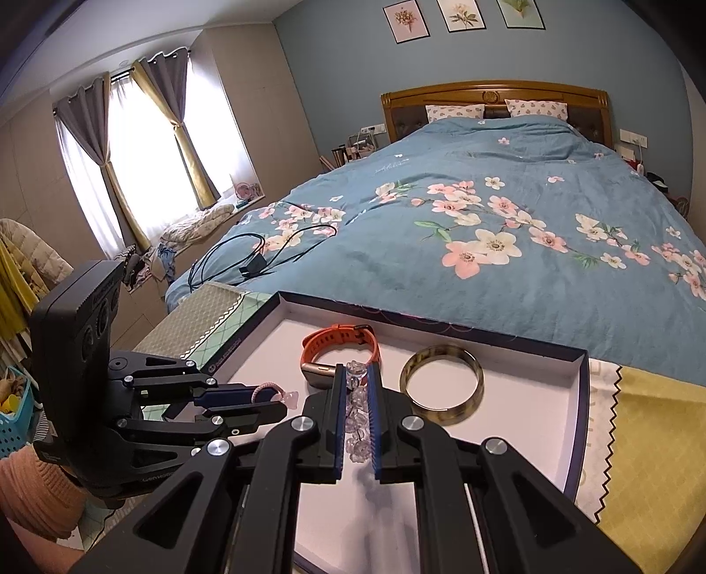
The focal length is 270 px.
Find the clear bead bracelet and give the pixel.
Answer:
(356, 420)

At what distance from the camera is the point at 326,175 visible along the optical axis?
47.22 inches

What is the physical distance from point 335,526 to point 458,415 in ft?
0.360

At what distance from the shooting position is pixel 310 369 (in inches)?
7.93

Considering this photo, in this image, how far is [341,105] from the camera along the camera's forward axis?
80.77 inches

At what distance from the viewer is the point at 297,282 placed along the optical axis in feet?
1.600

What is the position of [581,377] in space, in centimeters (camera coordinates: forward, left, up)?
(12.9, -15.2, -4.8)

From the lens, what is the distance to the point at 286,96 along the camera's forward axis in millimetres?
2052

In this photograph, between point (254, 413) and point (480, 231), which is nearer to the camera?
point (254, 413)

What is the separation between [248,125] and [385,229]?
225.1 cm

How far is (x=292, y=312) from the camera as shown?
299mm

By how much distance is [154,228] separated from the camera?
1834mm

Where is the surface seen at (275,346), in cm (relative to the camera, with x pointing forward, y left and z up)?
(27.1, 8.2, -4.2)

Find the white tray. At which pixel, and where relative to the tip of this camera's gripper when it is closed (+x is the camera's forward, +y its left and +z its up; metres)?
[551,398], offset (0.019, -0.140, -0.029)

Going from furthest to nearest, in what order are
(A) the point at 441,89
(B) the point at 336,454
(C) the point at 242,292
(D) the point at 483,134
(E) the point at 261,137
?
1. (E) the point at 261,137
2. (A) the point at 441,89
3. (D) the point at 483,134
4. (C) the point at 242,292
5. (B) the point at 336,454

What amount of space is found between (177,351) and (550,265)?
57.2cm

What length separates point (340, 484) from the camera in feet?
0.493

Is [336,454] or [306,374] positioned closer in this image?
[336,454]

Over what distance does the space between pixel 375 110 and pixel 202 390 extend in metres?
2.533
